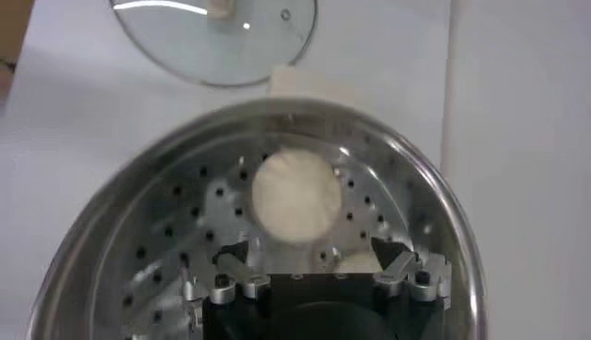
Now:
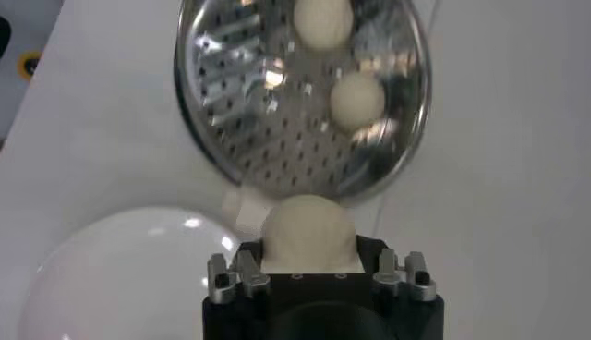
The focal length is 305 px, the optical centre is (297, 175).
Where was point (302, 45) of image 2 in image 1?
[273, 237]
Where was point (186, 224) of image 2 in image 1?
out of view
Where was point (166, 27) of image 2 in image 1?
hidden
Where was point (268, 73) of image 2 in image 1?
hidden
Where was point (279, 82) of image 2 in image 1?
hidden
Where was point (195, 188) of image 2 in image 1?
out of view
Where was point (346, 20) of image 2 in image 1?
[329, 203]
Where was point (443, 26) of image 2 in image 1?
[463, 90]
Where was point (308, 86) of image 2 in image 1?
hidden
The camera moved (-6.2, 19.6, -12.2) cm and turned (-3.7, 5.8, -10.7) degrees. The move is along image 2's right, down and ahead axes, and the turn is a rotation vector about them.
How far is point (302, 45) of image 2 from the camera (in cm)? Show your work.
In image 1: (273, 237)
Lens distortion: small
With the camera's turn undone = (273, 237) rotated by (3.7, -5.8, 10.7) degrees = (233, 209)
Shift in y = 209 - 45 = 164 px
Pixels from centre = 209 - 175 = 34 px
Depth = (focal length · move down - pixels from centre · move ahead) / shift = (305 · 19.6 - 34 · (-12.2)) / 164 = (5978 - (-414.8)) / 164 = 6392.8 / 164 = 39.0 cm
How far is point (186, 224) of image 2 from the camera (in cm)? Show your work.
In image 1: out of view, so can't triangulate
Depth ≈ 45.4 cm
